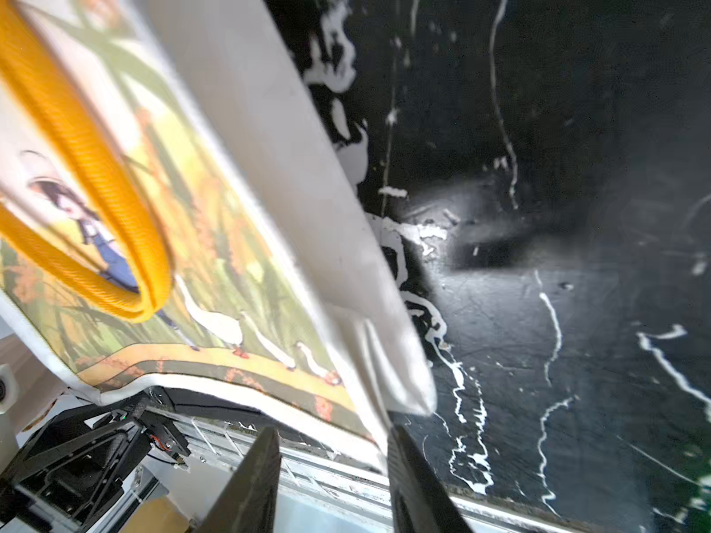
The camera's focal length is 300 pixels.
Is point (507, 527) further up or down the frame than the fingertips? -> Down
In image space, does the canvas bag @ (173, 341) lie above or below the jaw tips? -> Above
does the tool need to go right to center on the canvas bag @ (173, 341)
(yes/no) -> No
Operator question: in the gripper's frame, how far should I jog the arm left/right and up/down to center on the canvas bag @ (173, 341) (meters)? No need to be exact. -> Left by 0.11 m, then down by 0.04 m
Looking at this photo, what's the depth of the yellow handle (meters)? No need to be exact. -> 0.17 m
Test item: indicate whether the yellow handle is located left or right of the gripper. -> Left
